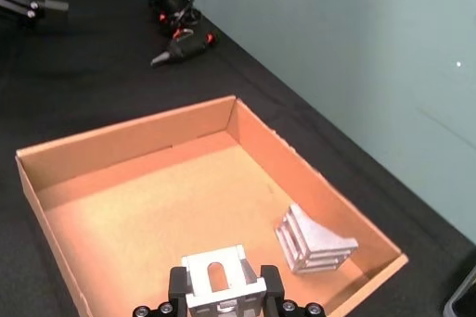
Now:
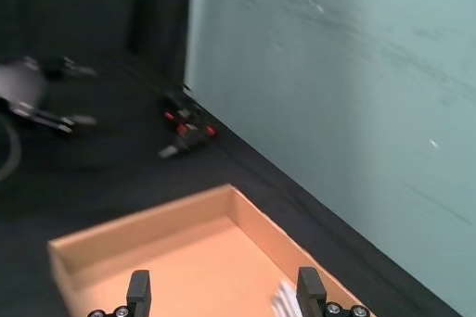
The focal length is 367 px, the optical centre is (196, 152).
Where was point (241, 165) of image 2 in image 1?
[244, 78]
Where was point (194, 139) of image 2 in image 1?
[191, 46]
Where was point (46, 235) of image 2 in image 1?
[13, 145]
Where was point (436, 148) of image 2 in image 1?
[460, 70]
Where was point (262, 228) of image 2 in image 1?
[268, 145]
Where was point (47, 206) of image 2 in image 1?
[15, 112]
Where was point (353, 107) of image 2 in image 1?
[369, 23]
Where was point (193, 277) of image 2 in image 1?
[187, 197]
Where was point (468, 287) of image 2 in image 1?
[467, 219]
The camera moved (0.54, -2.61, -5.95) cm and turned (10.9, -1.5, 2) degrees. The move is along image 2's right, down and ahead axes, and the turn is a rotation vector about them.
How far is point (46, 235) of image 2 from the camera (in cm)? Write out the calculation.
In image 1: (13, 145)
Lens distortion: small
Without the rotation = (13, 145) rotated by (-10.9, 1.5, -2) degrees = (23, 221)
Parallax in x = 23 - 46 = -23 px
Pixels from centre = 23 - 196 = -173 px
Depth = (focal length * move right - pixels from centre * move ahead) / parallax = (367 * 0.54 - (-173) * (-5.95)) / (-23) = (198.18 - 1029.35) / (-23) = -831.17 / (-23) = 36.1 cm
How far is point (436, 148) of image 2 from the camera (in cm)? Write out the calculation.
In image 1: (460, 70)
Lens distortion: small
Without the rotation = (460, 70) rotated by (-10.9, 1.5, -2) degrees = (466, 131)
Parallax in x = 466 - 436 = 30 px
Pixels from centre = 466 - 196 = 270 px
Depth = (focal length * move right - pixels from centre * move ahead) / parallax = (367 * 0.54 - 270 * (-5.95)) / 30 = (198.18 - (-1606.5)) / 30 = 1804.68 / 30 = 60.2 cm
